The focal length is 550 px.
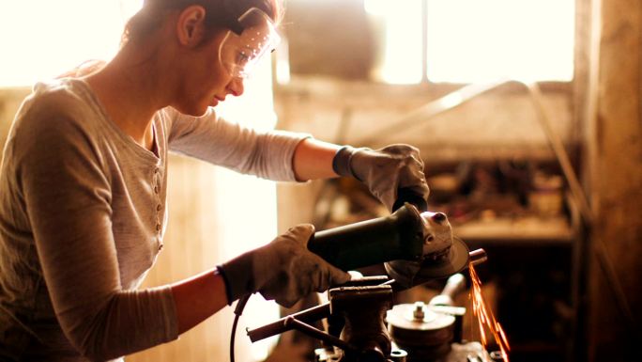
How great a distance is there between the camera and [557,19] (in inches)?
139

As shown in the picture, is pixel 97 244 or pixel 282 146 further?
pixel 282 146

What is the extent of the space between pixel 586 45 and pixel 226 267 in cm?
332

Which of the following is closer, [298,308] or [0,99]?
[0,99]

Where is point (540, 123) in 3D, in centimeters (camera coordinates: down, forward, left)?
(-37, 358, -143)

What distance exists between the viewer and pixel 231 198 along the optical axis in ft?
7.57

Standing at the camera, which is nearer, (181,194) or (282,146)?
(282,146)

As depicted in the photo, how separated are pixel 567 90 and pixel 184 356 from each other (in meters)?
2.88

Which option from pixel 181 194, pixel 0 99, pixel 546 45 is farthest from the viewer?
pixel 546 45

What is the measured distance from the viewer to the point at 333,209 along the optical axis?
3246 millimetres

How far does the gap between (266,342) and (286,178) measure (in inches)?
64.7

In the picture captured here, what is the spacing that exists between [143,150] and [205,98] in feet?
0.47

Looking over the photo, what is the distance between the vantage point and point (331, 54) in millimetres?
3742

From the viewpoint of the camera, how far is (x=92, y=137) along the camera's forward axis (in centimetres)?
84

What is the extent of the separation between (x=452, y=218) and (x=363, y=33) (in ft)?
4.66

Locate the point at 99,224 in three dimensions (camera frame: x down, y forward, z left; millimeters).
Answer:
(61, 779, 316)

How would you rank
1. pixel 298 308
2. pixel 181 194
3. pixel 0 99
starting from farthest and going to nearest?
pixel 298 308 > pixel 181 194 > pixel 0 99

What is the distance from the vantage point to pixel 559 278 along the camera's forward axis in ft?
11.5

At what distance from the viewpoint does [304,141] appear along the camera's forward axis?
4.41 feet

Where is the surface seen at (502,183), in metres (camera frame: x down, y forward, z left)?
(0.02, 3.32, -1.10)

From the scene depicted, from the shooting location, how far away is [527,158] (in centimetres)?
352

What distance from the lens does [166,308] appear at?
2.64 ft

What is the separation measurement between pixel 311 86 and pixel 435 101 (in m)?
0.84
